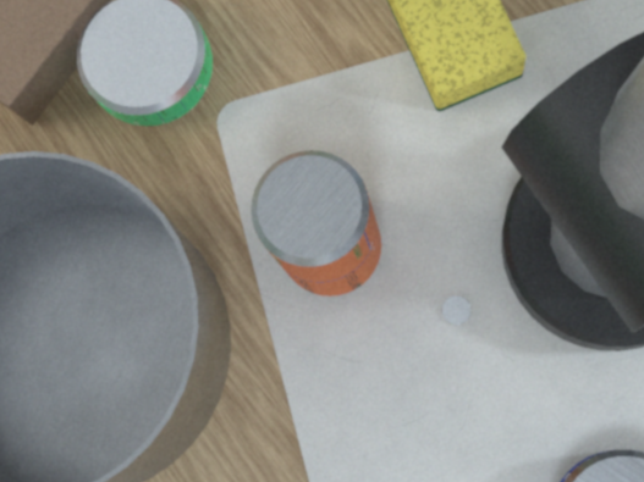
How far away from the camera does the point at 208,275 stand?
0.74 metres

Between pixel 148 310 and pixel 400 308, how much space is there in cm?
16.3

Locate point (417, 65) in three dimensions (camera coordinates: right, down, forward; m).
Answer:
(0.063, -0.116, 0.783)

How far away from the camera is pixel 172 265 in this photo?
781 millimetres

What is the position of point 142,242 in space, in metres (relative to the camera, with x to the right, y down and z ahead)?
(-0.118, 0.001, 0.786)

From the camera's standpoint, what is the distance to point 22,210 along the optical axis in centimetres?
78.0

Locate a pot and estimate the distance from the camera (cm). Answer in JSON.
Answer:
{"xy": [36, 345], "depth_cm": 78.1}

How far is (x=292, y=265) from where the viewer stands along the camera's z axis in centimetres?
65.9

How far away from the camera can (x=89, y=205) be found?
795 millimetres

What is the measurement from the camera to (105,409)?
768 millimetres

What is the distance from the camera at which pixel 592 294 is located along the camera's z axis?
0.72 meters

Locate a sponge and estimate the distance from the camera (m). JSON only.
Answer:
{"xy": [452, 21], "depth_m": 0.757}

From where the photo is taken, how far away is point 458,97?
2.521ft
